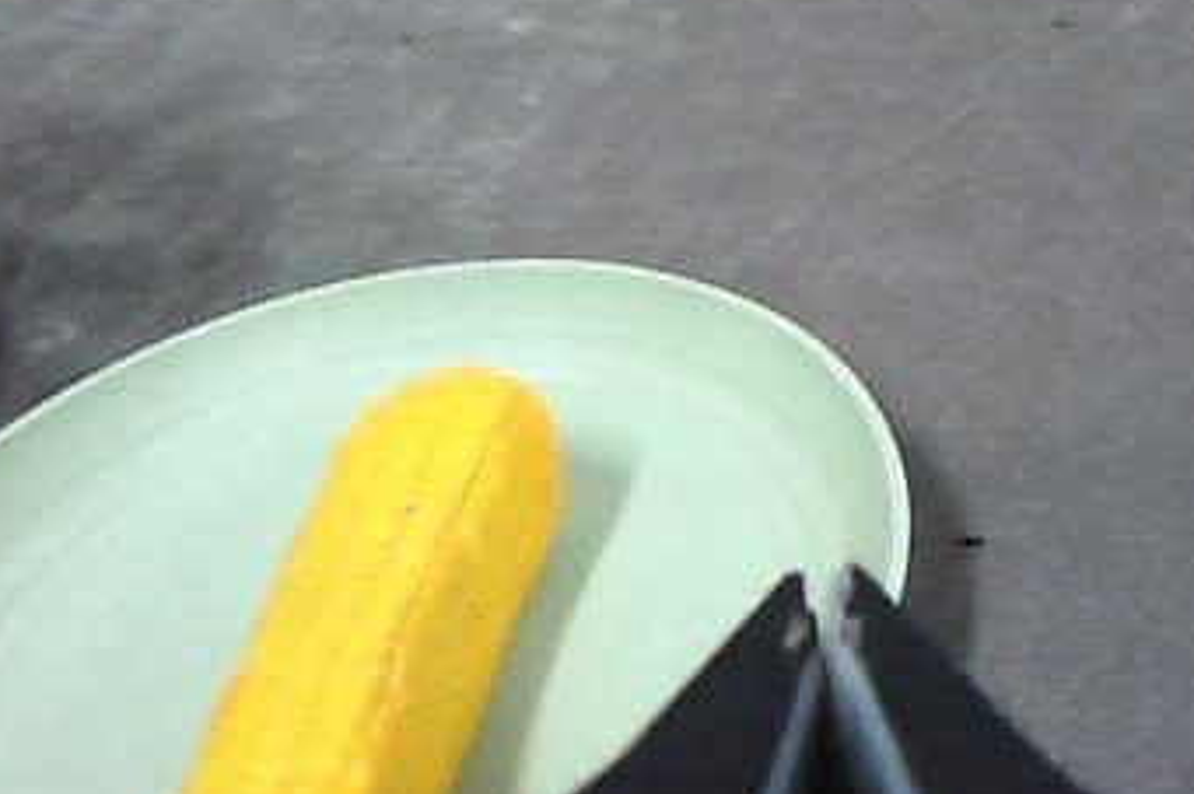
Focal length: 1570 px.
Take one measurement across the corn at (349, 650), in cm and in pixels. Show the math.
Real span ≈ 4.0 cm
Edges: (261, 612), (479, 706)
Span in pixels = sqrt((479 - 261)^2 + (706 - 612)^2) = 237 px
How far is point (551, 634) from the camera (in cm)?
29.9
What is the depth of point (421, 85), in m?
0.523
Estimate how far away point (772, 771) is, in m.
0.095
